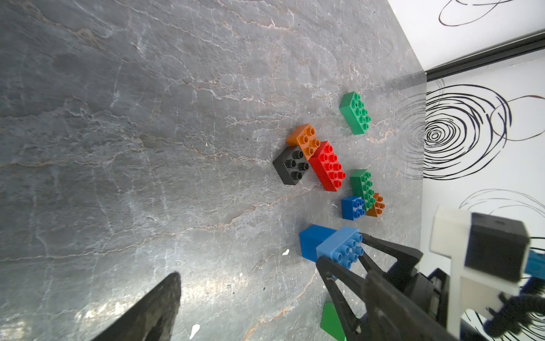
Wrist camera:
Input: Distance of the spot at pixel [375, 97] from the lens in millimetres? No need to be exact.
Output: About 405 mm
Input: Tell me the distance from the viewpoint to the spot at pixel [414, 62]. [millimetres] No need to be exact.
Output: About 588 mm
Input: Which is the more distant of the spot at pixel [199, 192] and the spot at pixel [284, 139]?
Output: The spot at pixel [284, 139]
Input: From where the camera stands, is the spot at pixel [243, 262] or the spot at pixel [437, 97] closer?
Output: The spot at pixel [243, 262]
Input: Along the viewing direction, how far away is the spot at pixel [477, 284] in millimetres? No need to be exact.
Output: About 135 mm
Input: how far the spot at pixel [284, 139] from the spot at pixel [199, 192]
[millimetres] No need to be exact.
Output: About 117 mm
